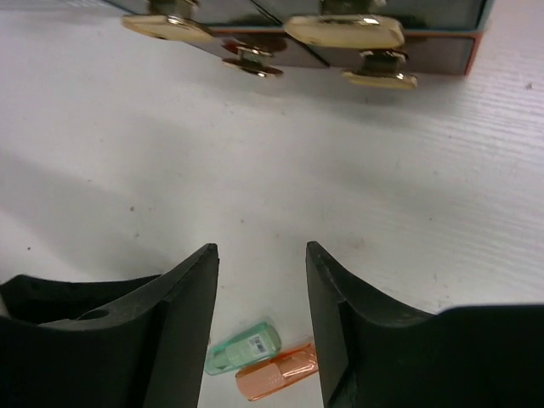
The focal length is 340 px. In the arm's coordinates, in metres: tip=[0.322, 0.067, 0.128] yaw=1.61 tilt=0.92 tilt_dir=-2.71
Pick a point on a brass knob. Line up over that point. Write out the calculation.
Brass knob: pixel (174, 25)
Spot straight below the gripper: (332, 225)
Offset right in the image ~ -0.026 m
Offset up in the image ~ 0.094 m
Image right, in the arm's axes = (cos(yaw), sin(yaw)) = (cos(1.61), sin(1.61)) = (-0.039, 0.999)
Image up, in the arm's axes = (-sin(yaw), cos(yaw)) = (-0.999, -0.039)
Move = offset right * image right + offset up * image up = -0.026 * (-0.039, 0.999) + 0.094 * (-0.999, -0.039) = (-0.093, -0.030) m
Target = tip + move = (0.322, 0.067) + (-0.093, -0.030) = (0.229, 0.037) m
Distance to move = sqrt((-0.093)**2 + (-0.030)**2) = 0.098 m
Lined up to begin with (within 0.02 m)? 0.098 >= 0.02, so no
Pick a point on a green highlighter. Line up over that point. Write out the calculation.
Green highlighter: pixel (256, 344)
Spot straight below the gripper: (332, 225)
Offset right in the image ~ -0.061 m
Offset up in the image ~ -0.098 m
Image right, in the arm's axes = (cos(yaw), sin(yaw)) = (cos(1.61), sin(1.61)) = (-0.039, 0.999)
Image up, in the arm's axes = (-sin(yaw), cos(yaw)) = (-0.999, -0.039)
Move = offset right * image right + offset up * image up = -0.061 * (-0.039, 0.999) + (-0.098) * (-0.999, -0.039) = (0.100, -0.057) m
Target = tip + move = (0.322, 0.067) + (0.100, -0.057) = (0.422, 0.010) m
Distance to move = sqrt(0.100**2 + (-0.057)**2) = 0.115 m
Lined up to begin with (within 0.02 m)? 0.115 >= 0.02, so no
